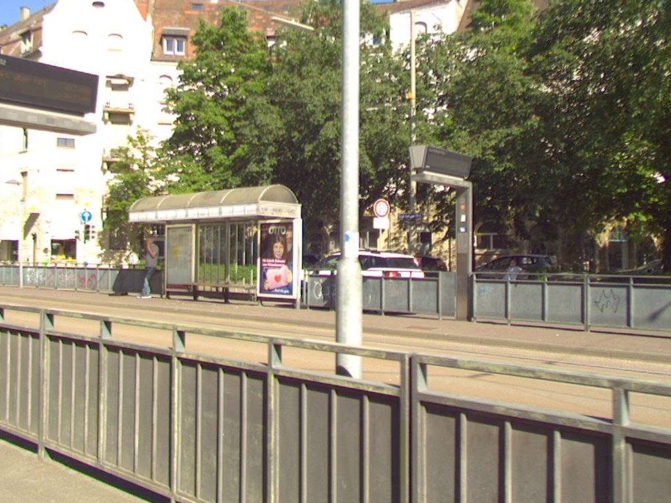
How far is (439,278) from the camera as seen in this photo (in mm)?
16422

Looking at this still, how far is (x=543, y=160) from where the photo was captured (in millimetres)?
19791

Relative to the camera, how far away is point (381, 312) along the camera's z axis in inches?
569

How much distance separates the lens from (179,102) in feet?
99.8

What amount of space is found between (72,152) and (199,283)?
3219cm

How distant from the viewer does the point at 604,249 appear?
4263 centimetres

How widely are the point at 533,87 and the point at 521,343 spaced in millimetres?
11584

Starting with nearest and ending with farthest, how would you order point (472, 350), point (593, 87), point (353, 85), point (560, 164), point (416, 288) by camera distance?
point (353, 85) → point (472, 350) → point (416, 288) → point (560, 164) → point (593, 87)

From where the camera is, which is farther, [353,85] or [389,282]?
[389,282]

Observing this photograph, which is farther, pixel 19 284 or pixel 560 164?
pixel 19 284

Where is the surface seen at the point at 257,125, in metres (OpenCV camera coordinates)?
(-3.25, -5.08, 27.53)

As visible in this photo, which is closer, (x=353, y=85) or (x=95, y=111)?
(x=353, y=85)

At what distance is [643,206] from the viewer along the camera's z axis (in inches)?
860

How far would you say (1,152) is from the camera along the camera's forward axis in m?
49.5

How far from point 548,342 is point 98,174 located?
1655 inches

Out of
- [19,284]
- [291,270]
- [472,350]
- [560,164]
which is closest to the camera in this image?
[472,350]

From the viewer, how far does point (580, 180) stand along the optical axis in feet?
76.5

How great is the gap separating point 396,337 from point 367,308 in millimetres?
2960

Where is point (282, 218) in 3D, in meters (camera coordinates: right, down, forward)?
(-1.25, -0.75, 15.52)

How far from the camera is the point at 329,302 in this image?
15.4 metres

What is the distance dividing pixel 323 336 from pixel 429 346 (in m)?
2.15

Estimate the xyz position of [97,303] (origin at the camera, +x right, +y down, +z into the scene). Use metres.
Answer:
(-6.67, 1.42, 18.57)

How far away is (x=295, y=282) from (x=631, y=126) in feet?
35.6
